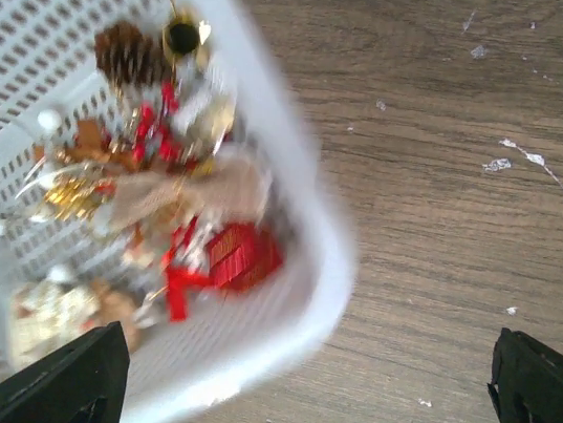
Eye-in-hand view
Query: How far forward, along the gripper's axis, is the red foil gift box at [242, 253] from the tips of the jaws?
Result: Around 12.3 cm forward.
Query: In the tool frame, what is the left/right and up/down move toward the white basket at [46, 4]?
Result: Go 17.1 cm left and 8.0 cm up.
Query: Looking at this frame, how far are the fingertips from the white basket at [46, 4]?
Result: Around 27.8 cm to the white basket.
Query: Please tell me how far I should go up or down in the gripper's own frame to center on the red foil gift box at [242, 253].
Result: It's 4.7 cm down.
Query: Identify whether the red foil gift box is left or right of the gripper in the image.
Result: Left for the red foil gift box.
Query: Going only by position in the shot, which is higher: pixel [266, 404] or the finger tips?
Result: In the shot, the finger tips appear higher than pixel [266, 404].
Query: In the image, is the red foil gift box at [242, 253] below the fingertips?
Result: No.
